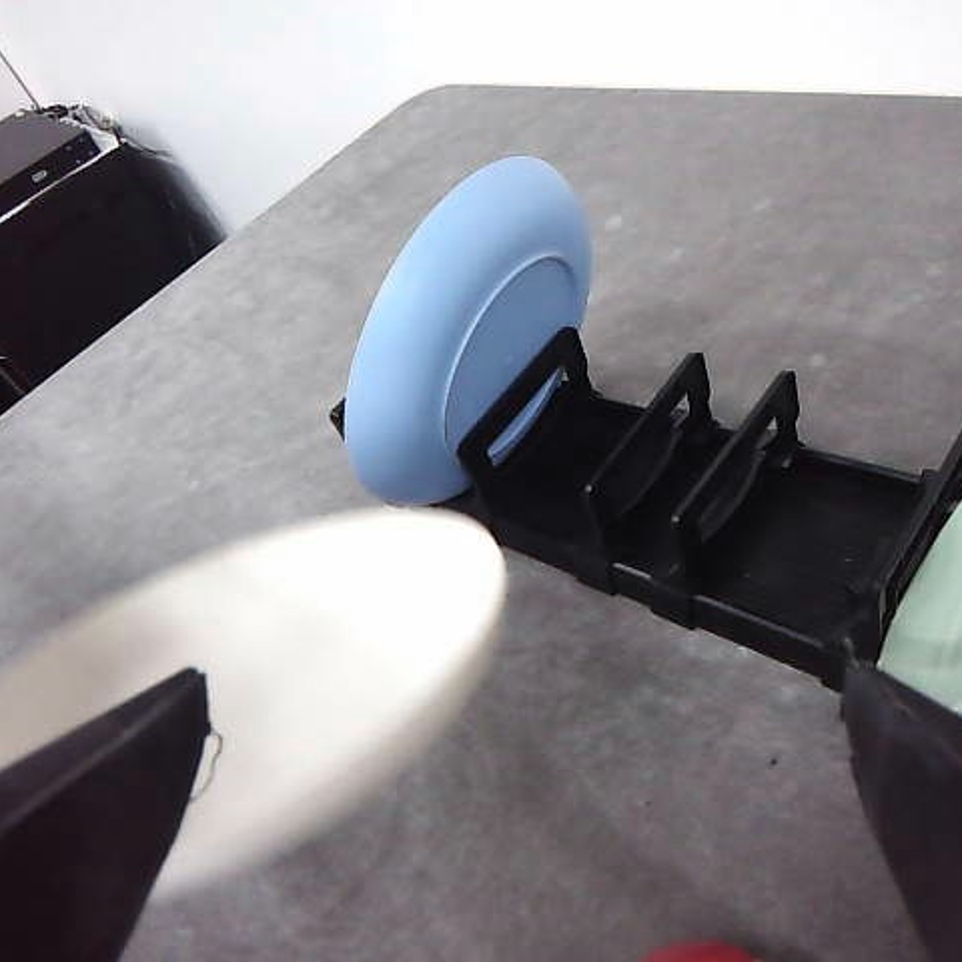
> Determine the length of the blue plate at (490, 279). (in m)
About 0.181 m.
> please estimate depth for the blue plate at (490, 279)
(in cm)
About 42.3 cm.
